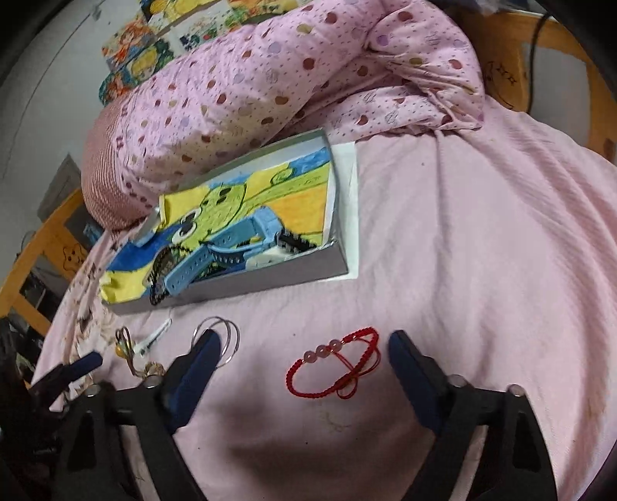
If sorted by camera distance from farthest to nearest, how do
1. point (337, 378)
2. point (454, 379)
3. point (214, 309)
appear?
1. point (214, 309)
2. point (337, 378)
3. point (454, 379)

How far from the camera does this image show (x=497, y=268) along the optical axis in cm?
11.2

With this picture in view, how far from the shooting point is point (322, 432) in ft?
0.35

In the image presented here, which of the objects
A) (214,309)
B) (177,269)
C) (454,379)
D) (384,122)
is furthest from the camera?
(384,122)

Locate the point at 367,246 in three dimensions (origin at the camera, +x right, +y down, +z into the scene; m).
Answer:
(0.049, -0.017, 0.180)

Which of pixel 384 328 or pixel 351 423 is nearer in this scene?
pixel 351 423

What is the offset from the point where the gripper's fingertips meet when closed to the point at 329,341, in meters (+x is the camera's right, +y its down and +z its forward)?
(0.015, 0.010, 0.015)

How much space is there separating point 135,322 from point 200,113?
0.32 meters

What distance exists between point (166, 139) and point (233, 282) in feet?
1.06

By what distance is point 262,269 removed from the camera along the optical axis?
16.9cm

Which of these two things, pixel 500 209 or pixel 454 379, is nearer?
pixel 454 379

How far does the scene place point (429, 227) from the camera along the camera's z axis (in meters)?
0.16

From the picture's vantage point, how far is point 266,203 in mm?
285

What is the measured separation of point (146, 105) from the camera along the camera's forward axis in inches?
12.79

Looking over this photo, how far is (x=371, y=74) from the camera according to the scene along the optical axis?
0.27 metres

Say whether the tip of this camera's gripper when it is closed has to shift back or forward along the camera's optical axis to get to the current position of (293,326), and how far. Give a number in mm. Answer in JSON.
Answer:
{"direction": "forward", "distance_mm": 33}

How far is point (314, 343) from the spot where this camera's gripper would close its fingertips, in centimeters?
2.3

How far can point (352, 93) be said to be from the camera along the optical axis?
29.7cm

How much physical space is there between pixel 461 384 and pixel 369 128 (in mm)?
338

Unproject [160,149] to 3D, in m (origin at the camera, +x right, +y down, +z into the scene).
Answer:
(-0.251, -0.209, 0.321)

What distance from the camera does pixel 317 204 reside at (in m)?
0.24

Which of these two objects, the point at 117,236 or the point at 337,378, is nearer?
the point at 337,378

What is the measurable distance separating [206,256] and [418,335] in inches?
6.87

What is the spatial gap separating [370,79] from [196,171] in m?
0.34

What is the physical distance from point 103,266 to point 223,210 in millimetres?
370

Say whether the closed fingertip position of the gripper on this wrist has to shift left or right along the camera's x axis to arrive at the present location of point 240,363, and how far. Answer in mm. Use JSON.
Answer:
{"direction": "left", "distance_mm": 47}

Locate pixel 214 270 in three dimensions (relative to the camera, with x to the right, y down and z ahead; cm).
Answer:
(-8.2, 0.2, 20.6)
